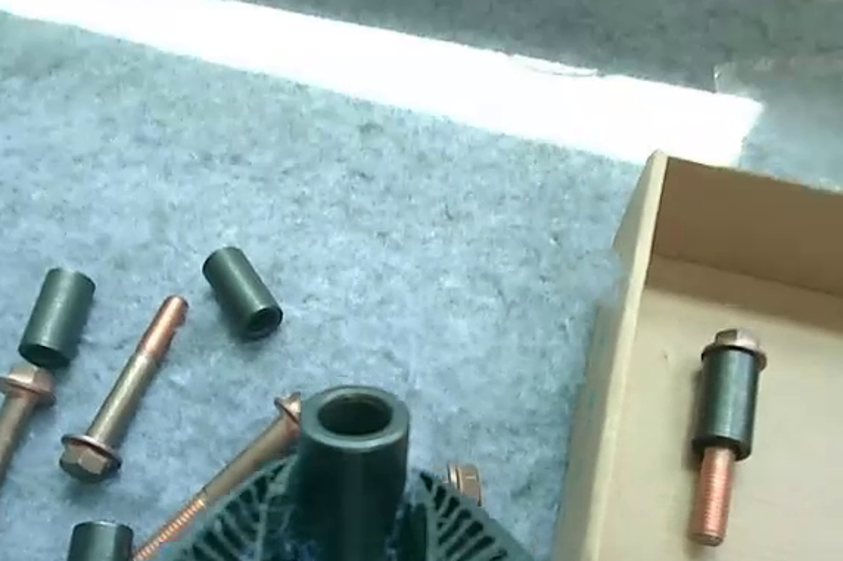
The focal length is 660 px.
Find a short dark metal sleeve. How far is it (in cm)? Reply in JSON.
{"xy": [251, 309], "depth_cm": 24.1}
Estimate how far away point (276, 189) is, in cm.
29.2
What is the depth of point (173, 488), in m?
0.224
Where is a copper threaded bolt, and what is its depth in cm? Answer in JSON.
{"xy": [25, 386], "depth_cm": 22.6}
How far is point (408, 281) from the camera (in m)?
0.267
